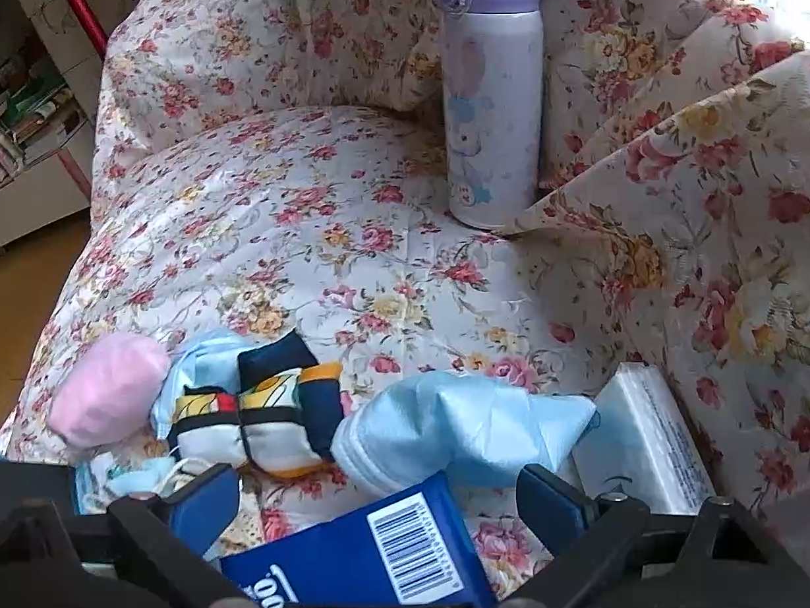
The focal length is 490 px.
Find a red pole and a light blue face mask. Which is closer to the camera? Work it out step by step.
Red pole: pixel (81, 15), depth ~ 65.6 cm
Light blue face mask: pixel (476, 428), depth ~ 15.1 cm
Compare the depths: 15.1 < 65.6
Closer: light blue face mask
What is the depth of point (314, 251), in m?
0.341
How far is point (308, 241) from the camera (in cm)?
35.5
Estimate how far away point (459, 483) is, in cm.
16.4
